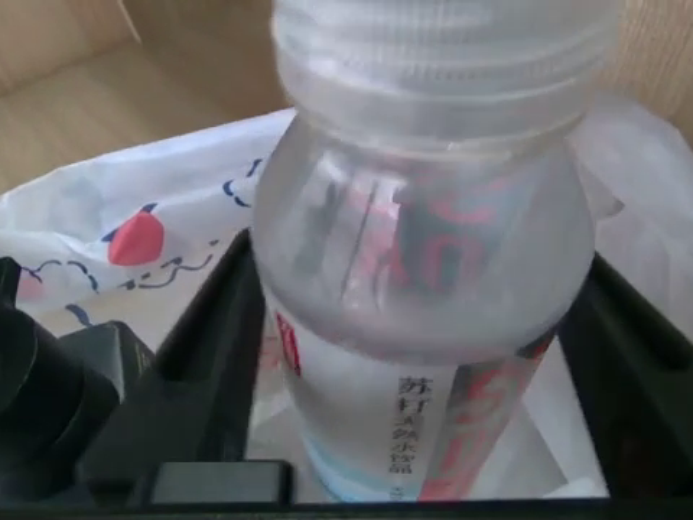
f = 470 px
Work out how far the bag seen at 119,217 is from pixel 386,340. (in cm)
Around 15.8 cm.
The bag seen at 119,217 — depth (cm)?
I'd estimate 19.3 cm.
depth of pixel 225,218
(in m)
Depth: 0.193 m.
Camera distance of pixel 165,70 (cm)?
44.4 cm, roughly.
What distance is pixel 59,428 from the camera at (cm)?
Roughly 10.1 cm.
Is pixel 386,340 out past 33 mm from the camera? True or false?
true
